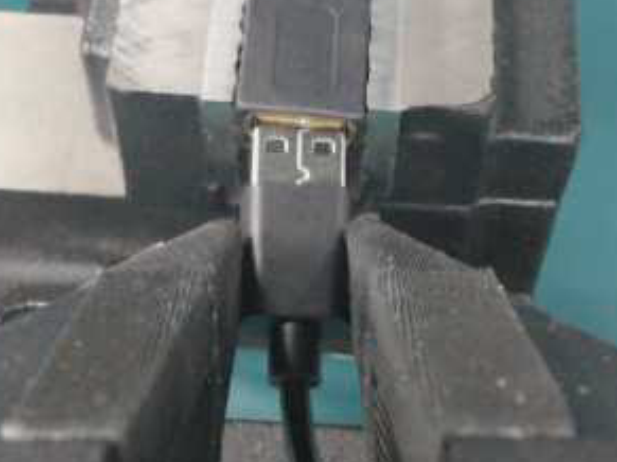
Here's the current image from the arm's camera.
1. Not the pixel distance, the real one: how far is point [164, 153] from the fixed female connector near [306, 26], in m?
They're about 0.029 metres apart.
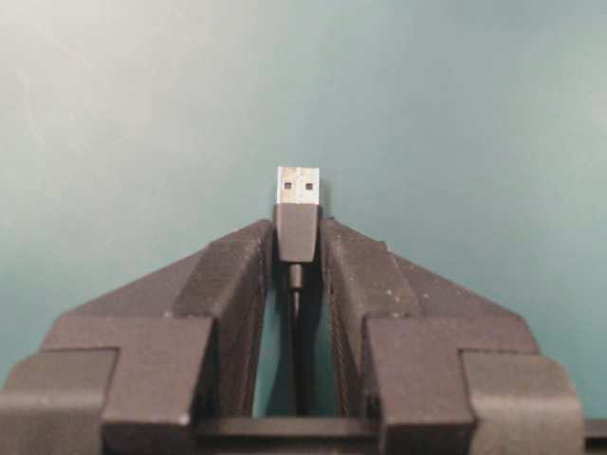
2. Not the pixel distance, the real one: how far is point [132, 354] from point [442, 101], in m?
They're about 0.133 metres apart.
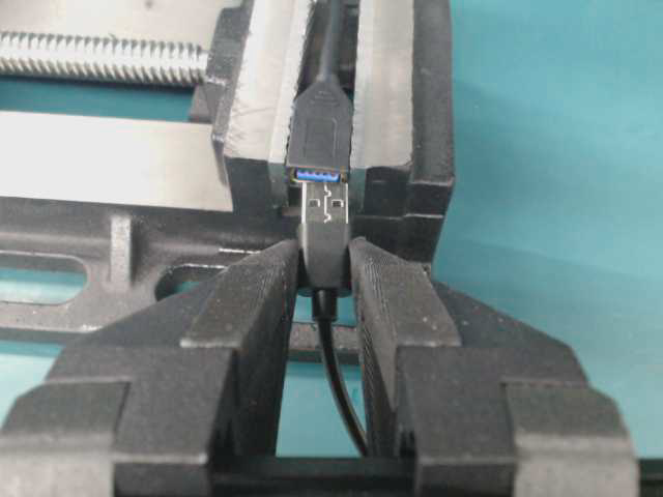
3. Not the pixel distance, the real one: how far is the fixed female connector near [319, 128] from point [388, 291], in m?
They're about 0.096 metres apart.
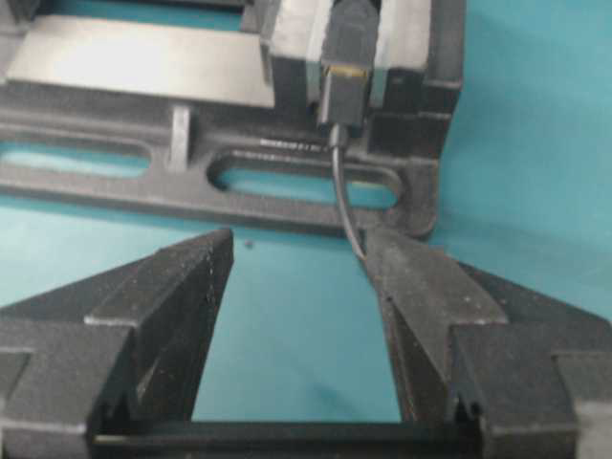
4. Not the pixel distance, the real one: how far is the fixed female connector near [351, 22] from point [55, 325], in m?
They're about 0.168 metres apart.
